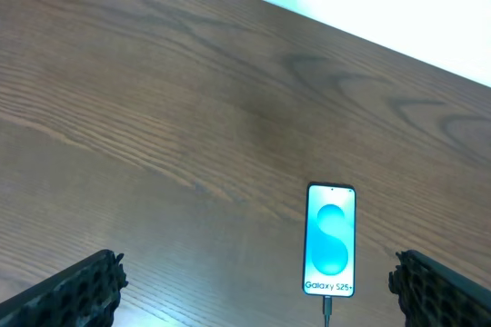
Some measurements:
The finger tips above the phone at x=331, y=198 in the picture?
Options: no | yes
no
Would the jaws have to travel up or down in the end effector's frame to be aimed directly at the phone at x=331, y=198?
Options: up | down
down
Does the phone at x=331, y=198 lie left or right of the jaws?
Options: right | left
right
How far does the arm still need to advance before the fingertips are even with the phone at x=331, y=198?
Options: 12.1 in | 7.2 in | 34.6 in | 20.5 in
12.1 in
